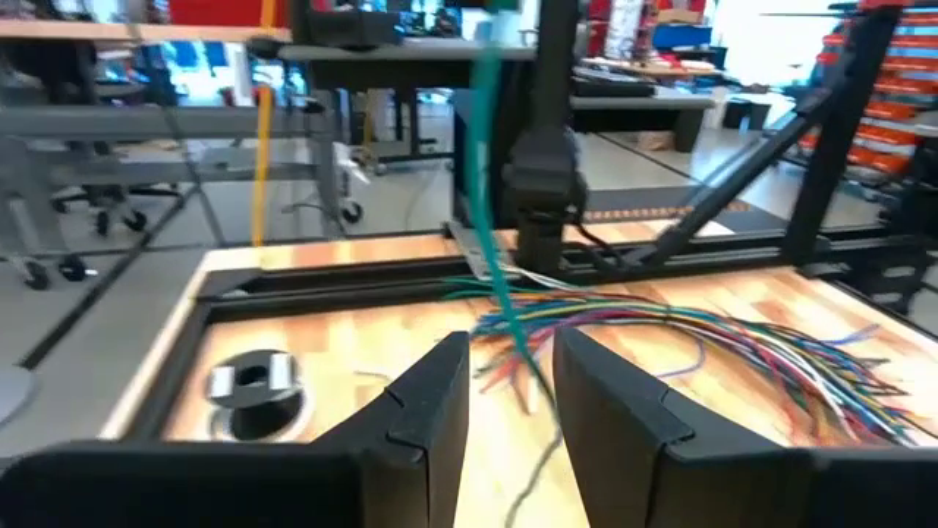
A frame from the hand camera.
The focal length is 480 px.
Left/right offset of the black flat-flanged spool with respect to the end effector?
0.179 m to the left or so.
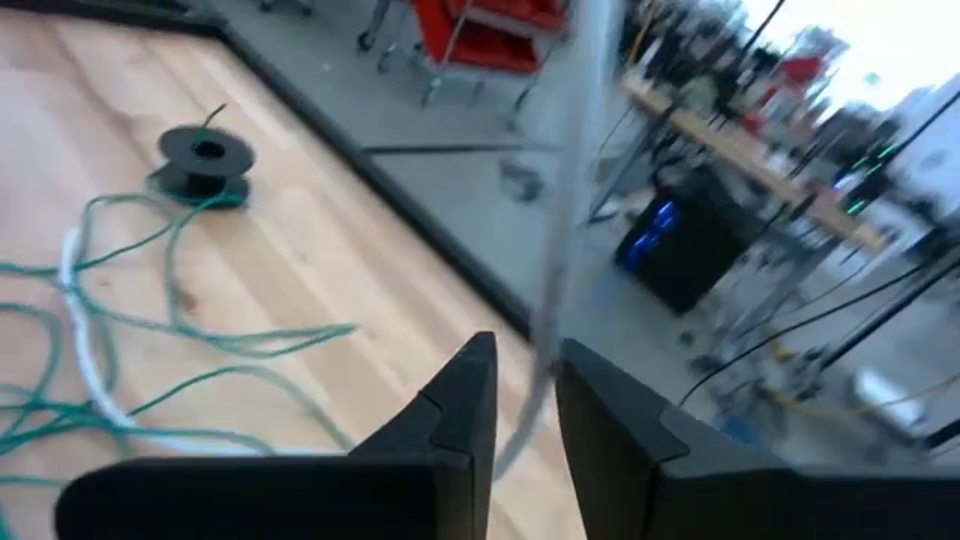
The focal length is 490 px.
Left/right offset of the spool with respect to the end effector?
0.234 m to the left or so.
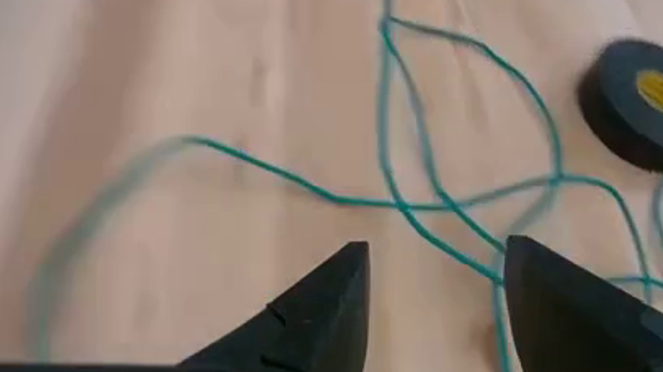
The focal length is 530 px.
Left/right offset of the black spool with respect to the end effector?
0.120 m to the right or so.
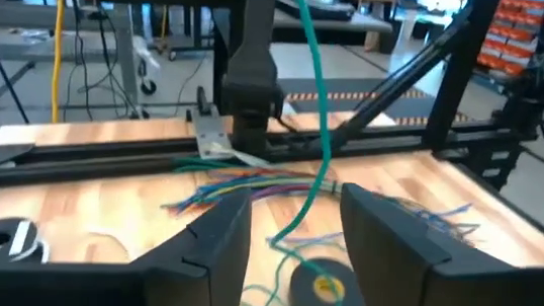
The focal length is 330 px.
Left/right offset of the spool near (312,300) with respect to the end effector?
0.030 m to the right or so.
